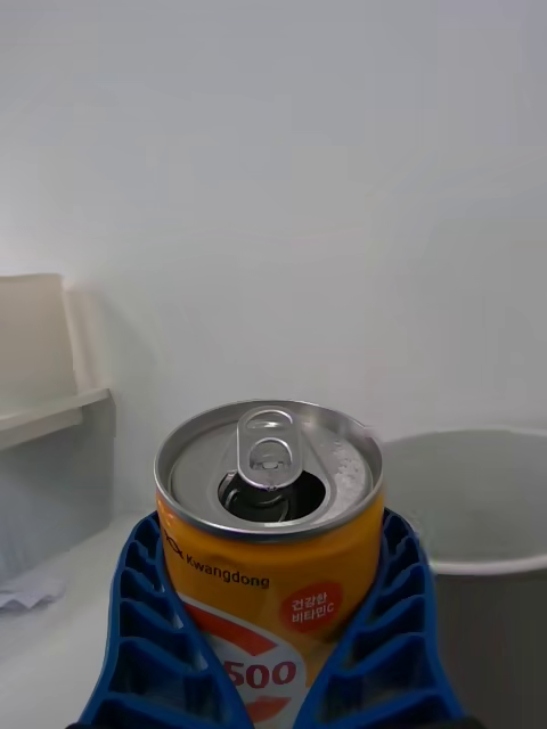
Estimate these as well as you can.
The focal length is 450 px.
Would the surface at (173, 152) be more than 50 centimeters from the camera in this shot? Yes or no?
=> Yes
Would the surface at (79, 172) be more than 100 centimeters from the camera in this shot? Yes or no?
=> No
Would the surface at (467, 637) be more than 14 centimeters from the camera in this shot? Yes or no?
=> Yes
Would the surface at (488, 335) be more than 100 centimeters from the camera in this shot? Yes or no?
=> No
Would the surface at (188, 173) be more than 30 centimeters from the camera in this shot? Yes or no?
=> Yes
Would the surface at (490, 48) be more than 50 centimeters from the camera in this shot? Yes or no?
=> No
